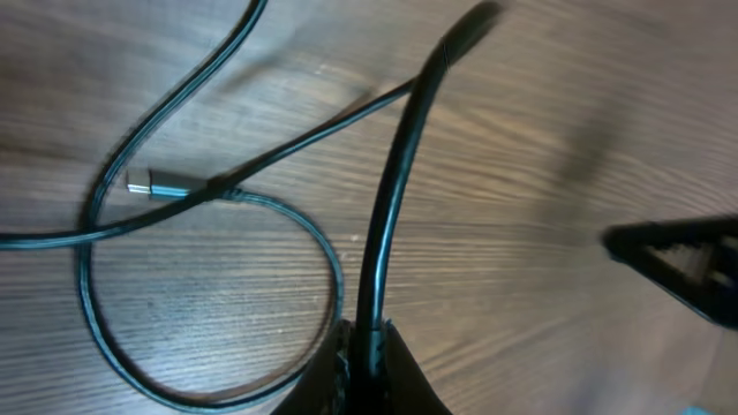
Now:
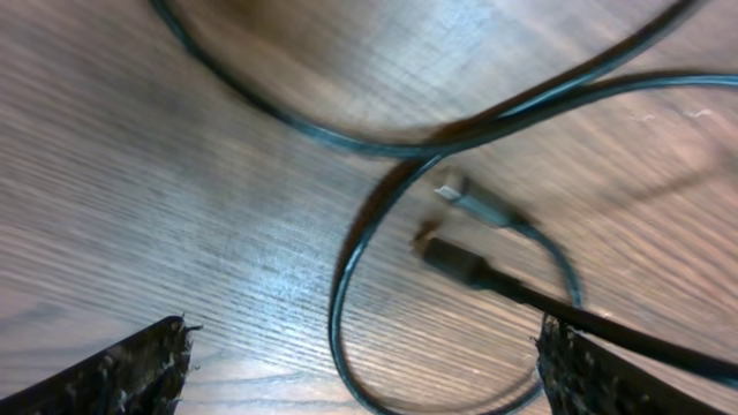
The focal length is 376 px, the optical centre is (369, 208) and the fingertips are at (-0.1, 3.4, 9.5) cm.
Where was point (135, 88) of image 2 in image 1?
out of view
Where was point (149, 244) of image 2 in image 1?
out of view
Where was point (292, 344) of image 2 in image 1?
[79, 391]
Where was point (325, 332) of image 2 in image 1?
[105, 363]
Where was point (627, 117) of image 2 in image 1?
[269, 85]
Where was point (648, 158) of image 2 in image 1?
[306, 111]
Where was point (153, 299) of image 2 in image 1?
out of view
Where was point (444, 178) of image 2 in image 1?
[127, 179]
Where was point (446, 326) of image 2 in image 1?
[228, 304]
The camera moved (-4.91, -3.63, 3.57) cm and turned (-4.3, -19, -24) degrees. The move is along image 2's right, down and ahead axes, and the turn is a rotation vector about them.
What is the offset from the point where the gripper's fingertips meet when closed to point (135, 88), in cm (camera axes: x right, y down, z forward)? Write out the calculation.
In image 1: out of view, so can't triangulate
Estimated depth ~ 10.4 cm
Right of the camera ~ -6.6 cm
Down from the camera ~ -3.4 cm
From the fingertips = (right, down, depth) - fingertips = (-6.6, -3.4, 10.4) - (-0.1, 3.4, 9.5) = (-6.5, -6.8, 0.9) cm
Between the fingers? no
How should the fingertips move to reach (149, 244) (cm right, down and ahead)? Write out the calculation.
In image 1: out of view, so can't triangulate
Estimated depth ~ 12.5 cm
Right of the camera = (x - centre x) * depth / focal length = (149 - 369) * 12.5 / 376 = -7.3 cm
Down from the camera = (y - centre y) * depth / focal length = (244 - 208) * 12.5 / 376 = 1.2 cm
From the fingertips = (right, down, depth) - fingertips = (-7.3, 1.2, 12.5) - (-0.1, 3.4, 9.5) = (-7.2, -2.2, 3.0) cm
Between the fingers? no
